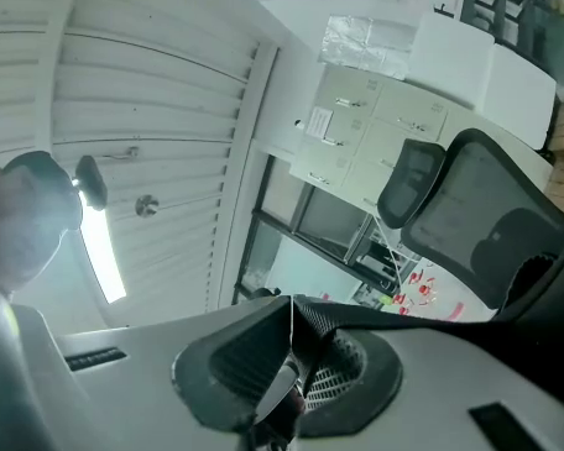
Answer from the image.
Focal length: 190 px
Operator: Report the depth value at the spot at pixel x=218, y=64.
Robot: About 139 centimetres.
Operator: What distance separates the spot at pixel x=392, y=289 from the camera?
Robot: Its depth is about 192 centimetres.
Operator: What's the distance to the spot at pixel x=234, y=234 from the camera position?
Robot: It's 273 centimetres away.
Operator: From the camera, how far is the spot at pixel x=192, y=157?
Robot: It's roughly 180 centimetres from the lens.
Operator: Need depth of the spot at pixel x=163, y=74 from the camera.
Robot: The spot at pixel x=163, y=74 sits about 109 centimetres away.
